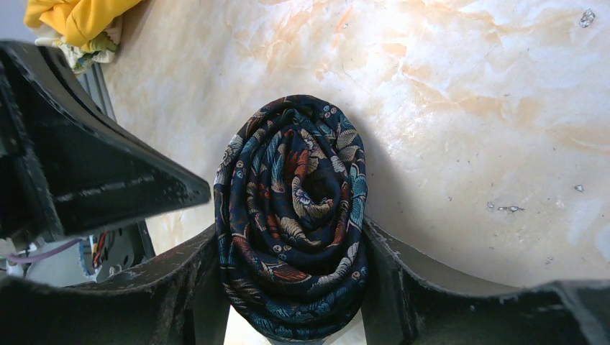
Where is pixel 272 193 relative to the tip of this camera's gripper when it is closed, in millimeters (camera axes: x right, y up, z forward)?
(-9, 13, -26)

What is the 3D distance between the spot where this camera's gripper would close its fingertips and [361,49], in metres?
0.092

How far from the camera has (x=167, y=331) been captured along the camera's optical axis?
66mm

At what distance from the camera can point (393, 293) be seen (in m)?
0.083

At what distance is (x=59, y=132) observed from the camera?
0.156 meters

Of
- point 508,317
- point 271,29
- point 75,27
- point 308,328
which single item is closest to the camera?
point 508,317

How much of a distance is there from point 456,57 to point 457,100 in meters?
0.019

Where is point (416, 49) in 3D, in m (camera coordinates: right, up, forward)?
(0.051, 0.057, 0.142)

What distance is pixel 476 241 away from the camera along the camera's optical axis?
0.117 m

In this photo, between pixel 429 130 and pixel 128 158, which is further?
pixel 128 158

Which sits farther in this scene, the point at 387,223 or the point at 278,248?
the point at 387,223

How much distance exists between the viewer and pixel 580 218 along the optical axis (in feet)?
0.325

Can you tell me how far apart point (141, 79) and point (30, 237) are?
24.1 centimetres

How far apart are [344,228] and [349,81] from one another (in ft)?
0.279

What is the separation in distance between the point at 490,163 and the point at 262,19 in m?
0.175

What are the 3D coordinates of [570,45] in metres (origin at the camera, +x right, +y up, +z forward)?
(0.091, 0.044, 0.106)

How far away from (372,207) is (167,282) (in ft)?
0.328

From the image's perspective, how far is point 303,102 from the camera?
5.67 inches

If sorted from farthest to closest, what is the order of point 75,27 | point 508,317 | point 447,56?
1. point 75,27
2. point 447,56
3. point 508,317

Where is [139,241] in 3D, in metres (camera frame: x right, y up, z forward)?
(-0.157, -0.064, 0.292)

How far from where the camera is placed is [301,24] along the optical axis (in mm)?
192

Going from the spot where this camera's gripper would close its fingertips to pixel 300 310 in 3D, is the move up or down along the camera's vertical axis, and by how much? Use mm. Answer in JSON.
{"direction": "down", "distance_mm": 24}

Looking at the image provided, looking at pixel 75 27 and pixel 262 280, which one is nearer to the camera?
pixel 262 280

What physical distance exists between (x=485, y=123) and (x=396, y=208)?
0.049 meters

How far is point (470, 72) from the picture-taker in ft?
0.413

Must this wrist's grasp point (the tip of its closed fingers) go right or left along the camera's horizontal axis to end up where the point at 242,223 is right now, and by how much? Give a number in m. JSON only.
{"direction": "left", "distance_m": 0.019}

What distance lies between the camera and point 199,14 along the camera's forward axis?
276 millimetres
